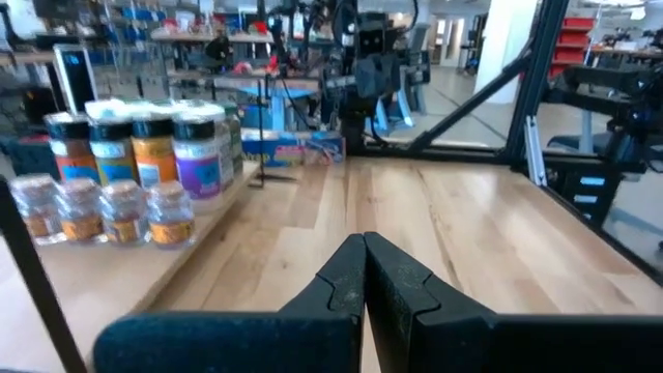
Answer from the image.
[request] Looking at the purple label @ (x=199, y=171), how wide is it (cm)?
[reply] The purple label @ (x=199, y=171): about 4.4 cm.
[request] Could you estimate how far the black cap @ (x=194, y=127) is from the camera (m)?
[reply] Depth: 0.356 m.
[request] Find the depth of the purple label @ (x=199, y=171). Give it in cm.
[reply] Depth: 37.4 cm.
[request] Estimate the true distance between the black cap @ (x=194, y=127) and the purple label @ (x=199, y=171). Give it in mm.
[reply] 49 mm or so.
